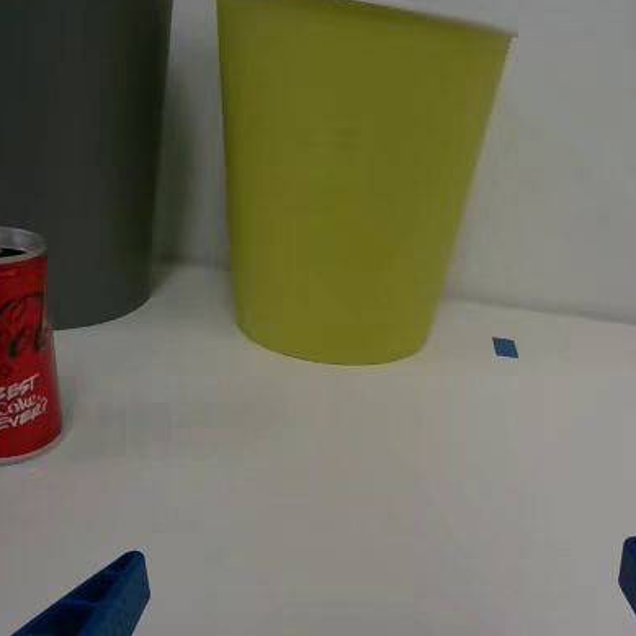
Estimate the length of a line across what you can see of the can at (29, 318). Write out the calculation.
Physical span ~ 10.7 cm
Edges: (29, 232), (29, 455)
Span in pixels = 455 - 232 = 223 px
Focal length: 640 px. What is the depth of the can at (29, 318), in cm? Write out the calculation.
Distance from the camera = focal length * physical span / span in pixels = 640 * 10.7 / 223 = 30.7 cm
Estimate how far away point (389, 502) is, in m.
0.327
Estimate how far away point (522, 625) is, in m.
0.266
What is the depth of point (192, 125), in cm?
55.0
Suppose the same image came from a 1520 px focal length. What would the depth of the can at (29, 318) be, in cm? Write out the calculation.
Distance from the camera = focal length * physical span / span in pixels = 1520 * 10.7 / 223 = 72.9 cm
